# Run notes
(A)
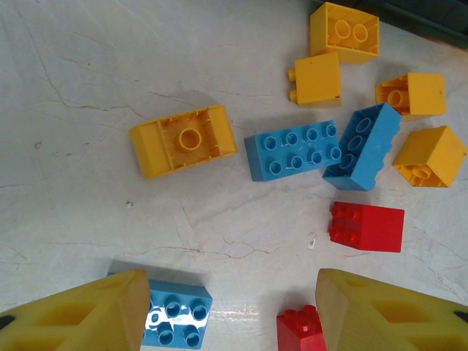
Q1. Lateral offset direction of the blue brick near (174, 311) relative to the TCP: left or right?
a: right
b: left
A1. b

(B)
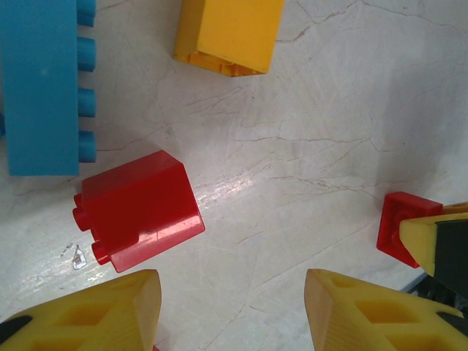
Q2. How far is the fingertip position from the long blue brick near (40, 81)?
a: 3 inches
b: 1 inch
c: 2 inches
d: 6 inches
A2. a

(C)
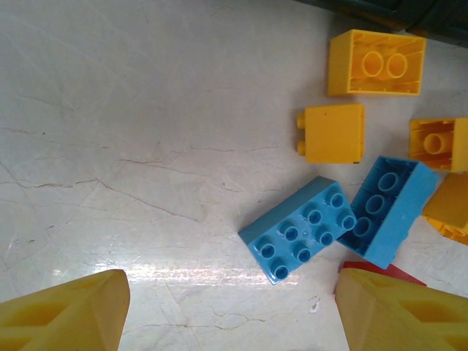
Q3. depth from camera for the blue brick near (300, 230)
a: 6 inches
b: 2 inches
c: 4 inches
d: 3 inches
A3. a

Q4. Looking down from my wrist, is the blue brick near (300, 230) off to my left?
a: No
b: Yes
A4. a

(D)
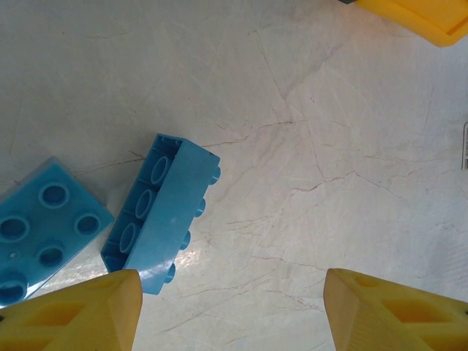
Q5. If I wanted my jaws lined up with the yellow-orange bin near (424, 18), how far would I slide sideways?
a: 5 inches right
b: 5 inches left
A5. a

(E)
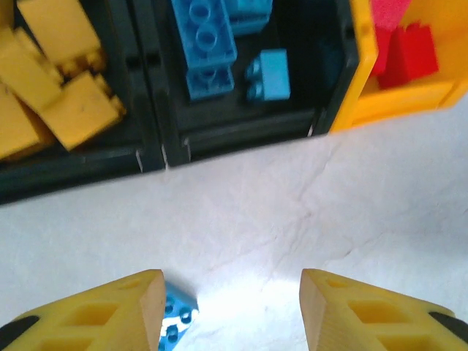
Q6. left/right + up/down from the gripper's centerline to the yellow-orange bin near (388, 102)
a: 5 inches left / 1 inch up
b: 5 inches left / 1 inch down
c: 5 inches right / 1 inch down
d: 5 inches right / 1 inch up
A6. d

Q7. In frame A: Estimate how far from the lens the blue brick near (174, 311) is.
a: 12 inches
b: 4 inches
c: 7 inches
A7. c

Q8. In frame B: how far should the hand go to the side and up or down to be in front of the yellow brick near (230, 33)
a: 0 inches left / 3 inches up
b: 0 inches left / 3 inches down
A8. a

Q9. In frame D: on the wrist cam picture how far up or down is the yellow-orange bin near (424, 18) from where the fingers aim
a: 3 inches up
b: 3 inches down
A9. a

